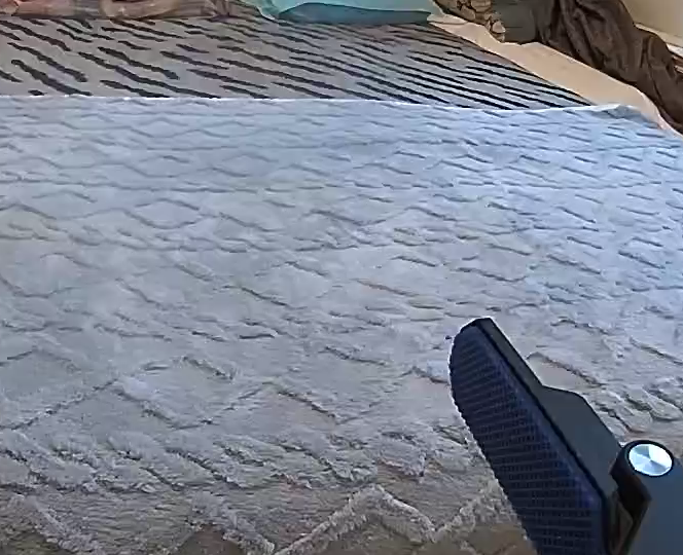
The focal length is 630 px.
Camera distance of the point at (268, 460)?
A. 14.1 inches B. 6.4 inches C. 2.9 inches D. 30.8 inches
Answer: A.
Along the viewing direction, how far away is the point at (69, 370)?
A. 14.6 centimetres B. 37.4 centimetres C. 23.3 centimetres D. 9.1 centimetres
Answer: B.
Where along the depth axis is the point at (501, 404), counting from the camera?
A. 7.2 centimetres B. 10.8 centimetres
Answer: B.
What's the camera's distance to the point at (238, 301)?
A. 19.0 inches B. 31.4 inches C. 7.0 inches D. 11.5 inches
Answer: A.
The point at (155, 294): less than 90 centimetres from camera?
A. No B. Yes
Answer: B.
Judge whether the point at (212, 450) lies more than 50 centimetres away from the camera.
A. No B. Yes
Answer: A.
